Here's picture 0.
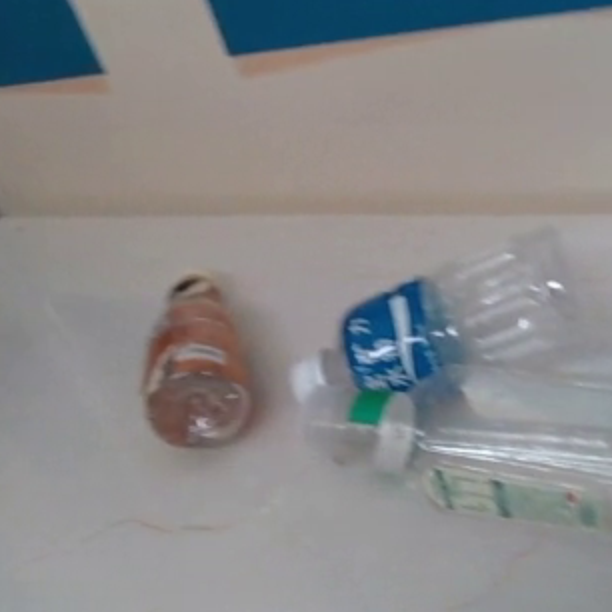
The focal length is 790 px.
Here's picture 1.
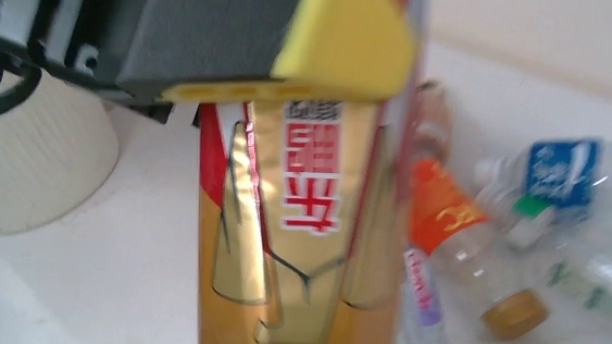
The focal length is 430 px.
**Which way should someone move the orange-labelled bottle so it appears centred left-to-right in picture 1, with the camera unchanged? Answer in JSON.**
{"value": "left"}

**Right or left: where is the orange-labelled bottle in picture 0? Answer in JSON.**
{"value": "left"}

